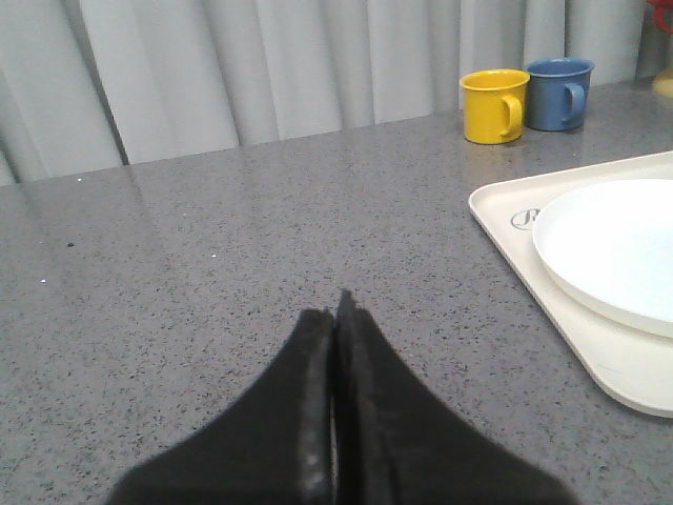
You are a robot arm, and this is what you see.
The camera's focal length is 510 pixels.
(1) Give the depth of point (x=59, y=35) relative to the camera. Answer in a sentence.
Solution: The depth of point (x=59, y=35) is 24.5 inches.
(2) Give the depth of point (x=532, y=182) relative to the camera. Answer in a sentence.
Solution: The depth of point (x=532, y=182) is 19.3 inches.
(3) Give the depth of point (x=204, y=324) relative to the camera. Answer in a sentence.
Solution: The depth of point (x=204, y=324) is 15.2 inches.
(4) Give the depth of point (x=241, y=85) relative to the camera. Answer in a sentence.
Solution: The depth of point (x=241, y=85) is 27.1 inches.
(5) Give the depth of point (x=583, y=306) relative to the camera. Answer in a sentence.
Solution: The depth of point (x=583, y=306) is 13.6 inches.
(6) Give the depth of point (x=370, y=115) relative to the camera. Answer in a sentence.
Solution: The depth of point (x=370, y=115) is 28.5 inches.
